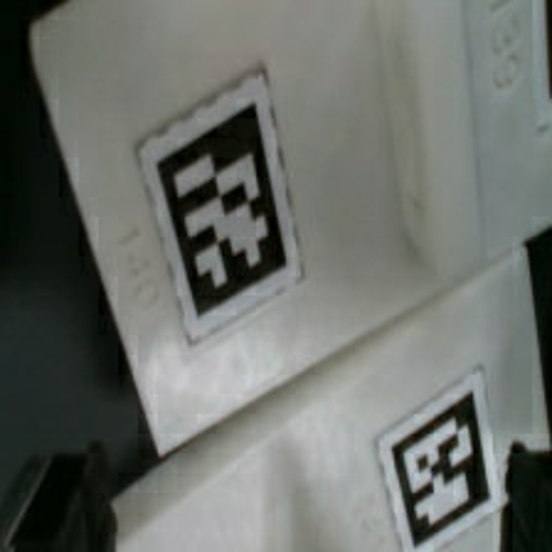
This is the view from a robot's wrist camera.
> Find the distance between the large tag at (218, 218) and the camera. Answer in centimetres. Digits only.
7.8
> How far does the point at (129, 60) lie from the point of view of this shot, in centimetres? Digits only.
7.1
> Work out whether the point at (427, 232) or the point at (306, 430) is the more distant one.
point at (306, 430)
